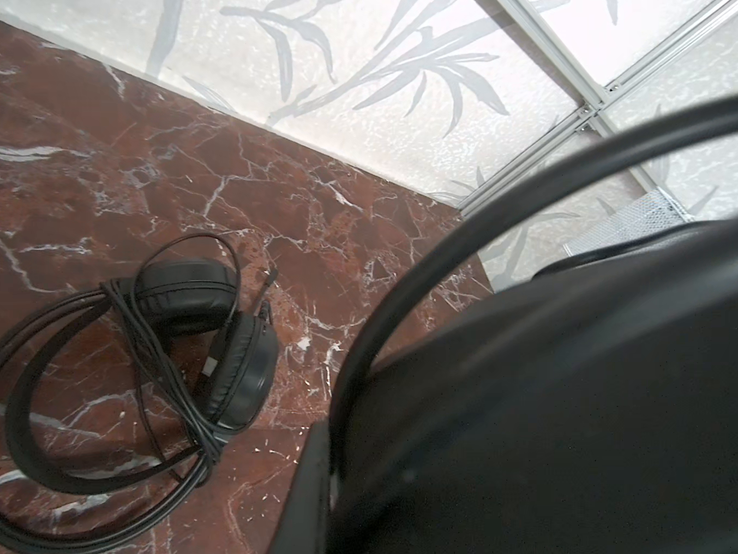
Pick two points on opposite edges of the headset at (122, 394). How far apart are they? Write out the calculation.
Physical span ~ 18.7 cm
Edge pixels: (64, 298), (185, 497)
Apparent span = sqrt((185 - 64)**2 + (497 - 298)**2) = 233 px
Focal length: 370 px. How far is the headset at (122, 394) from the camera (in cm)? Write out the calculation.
Distance from the camera = focal length * physical span / apparent span = 370 * 18.7 / 233 = 29.7 cm
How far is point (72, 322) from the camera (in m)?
0.29
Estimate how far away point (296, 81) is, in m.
0.65
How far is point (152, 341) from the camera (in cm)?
28.7
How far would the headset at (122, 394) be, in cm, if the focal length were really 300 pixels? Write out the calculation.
Distance from the camera = focal length * physical span / apparent span = 300 * 18.7 / 233 = 24.1 cm
